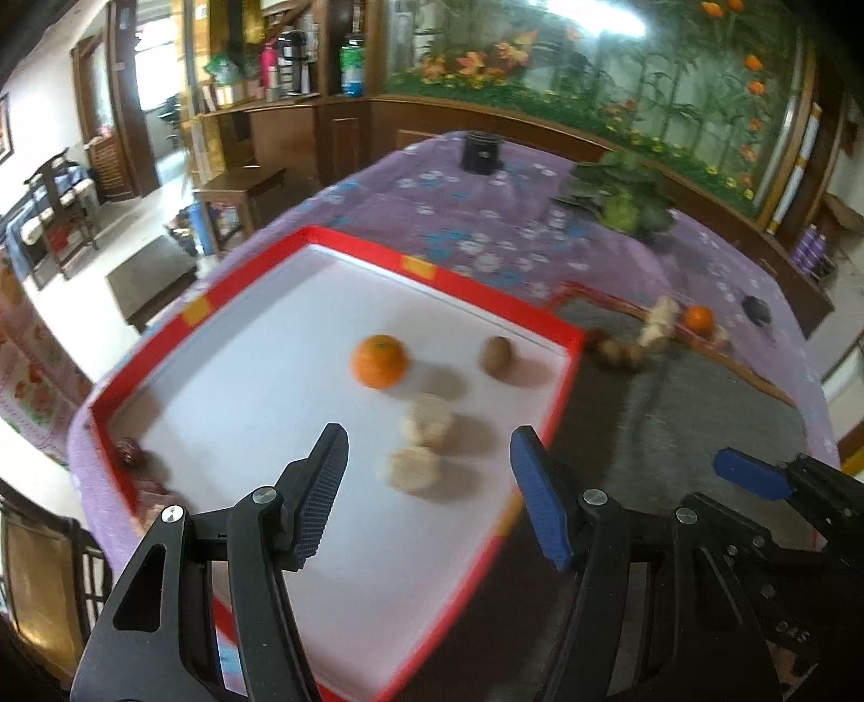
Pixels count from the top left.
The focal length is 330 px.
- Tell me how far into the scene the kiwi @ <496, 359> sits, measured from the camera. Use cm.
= 20.1
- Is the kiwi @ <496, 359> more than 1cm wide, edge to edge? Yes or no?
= yes
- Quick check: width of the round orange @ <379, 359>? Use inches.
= 1.3
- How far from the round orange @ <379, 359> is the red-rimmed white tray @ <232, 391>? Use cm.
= 10.6
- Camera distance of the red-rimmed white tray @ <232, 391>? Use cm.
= 19.4
